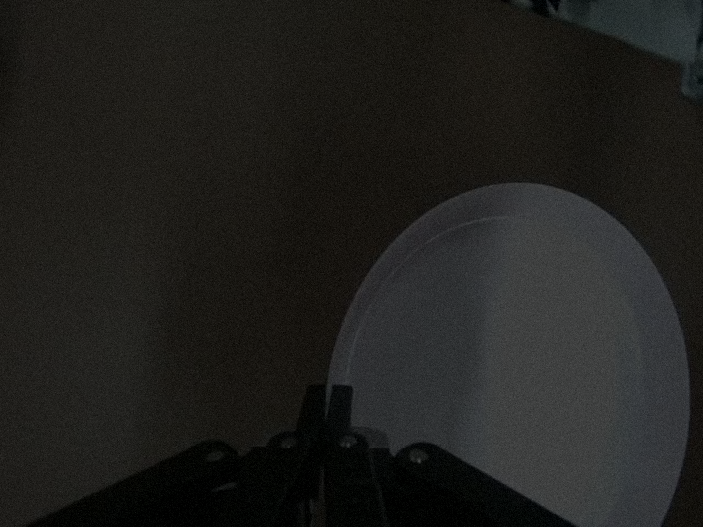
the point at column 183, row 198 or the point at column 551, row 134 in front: point at column 183, row 198
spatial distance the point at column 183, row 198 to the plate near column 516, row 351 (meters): 0.297
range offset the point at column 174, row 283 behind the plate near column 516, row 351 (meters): 0.174
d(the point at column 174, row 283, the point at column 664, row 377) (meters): 0.349
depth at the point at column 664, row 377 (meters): 0.207
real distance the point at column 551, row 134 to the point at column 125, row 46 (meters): 0.427
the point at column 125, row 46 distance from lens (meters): 0.347
